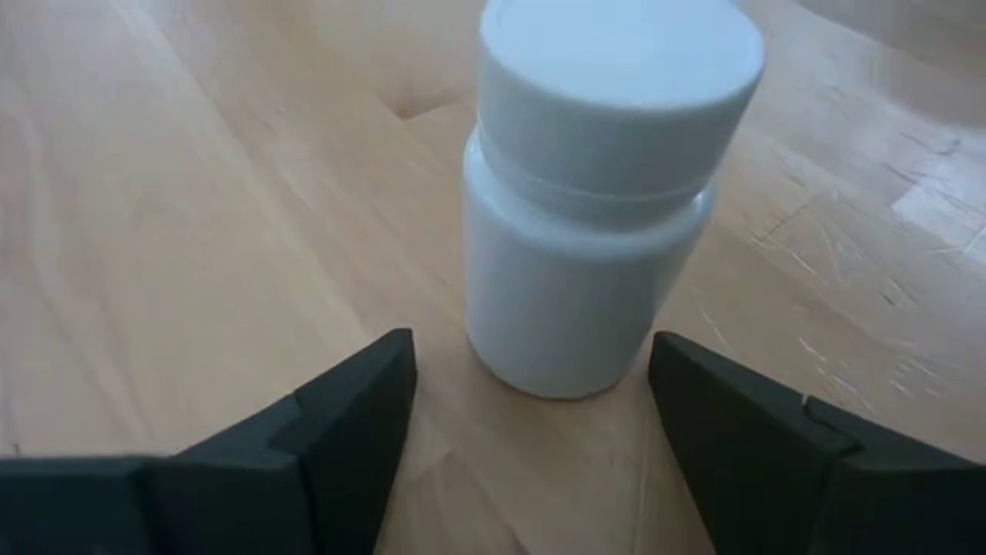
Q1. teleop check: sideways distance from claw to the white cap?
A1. Right by 4 millimetres.

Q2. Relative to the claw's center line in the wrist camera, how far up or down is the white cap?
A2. Up by 57 millimetres.

